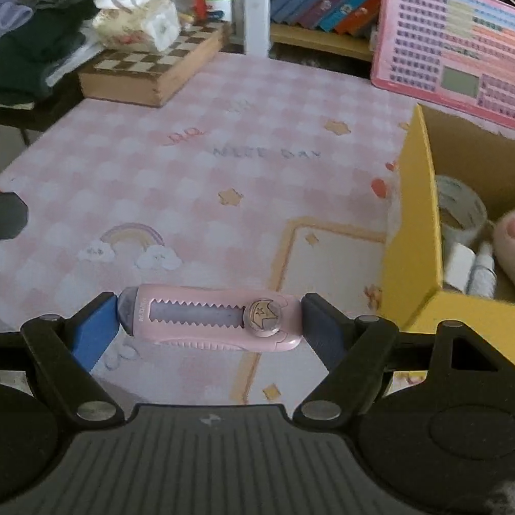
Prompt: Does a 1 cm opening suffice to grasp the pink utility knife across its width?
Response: No

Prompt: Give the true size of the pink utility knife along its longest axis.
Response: ~6.5 cm

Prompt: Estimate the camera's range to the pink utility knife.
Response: ~12.9 cm

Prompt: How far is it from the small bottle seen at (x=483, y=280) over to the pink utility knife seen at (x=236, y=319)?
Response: ~27.7 cm

